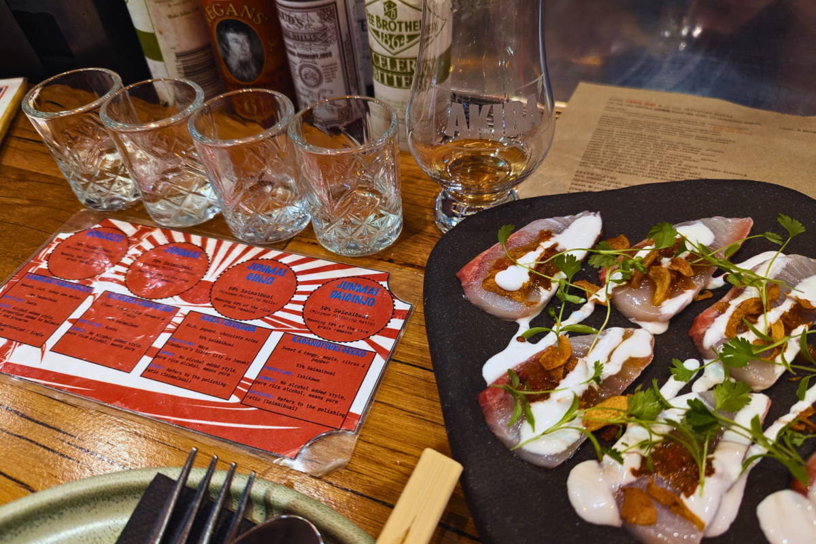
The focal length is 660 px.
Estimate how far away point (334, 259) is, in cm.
28.6
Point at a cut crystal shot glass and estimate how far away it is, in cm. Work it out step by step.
Pixel: (351, 173)
Endpoints: (338, 98), (364, 254)
Apparent span = sqrt((364 - 338)^2 + (254 - 98)^2) = 158 px
Physical span ≈ 6.7 cm
Depth = focal length * physical span / apparent span = 660 * 6.7 / 158 = 28.0 cm
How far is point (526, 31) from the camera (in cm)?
26.3
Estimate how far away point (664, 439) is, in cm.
20.0
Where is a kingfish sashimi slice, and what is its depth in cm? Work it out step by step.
Pixel: (551, 409)
Endpoints: (502, 440), (650, 334)
Apparent span = sqrt((650 - 502)^2 + (440 - 334)^2) = 182 px
Physical span ≈ 5.9 cm
Depth = focal length * physical span / apparent span = 660 * 5.9 / 182 = 21.4 cm
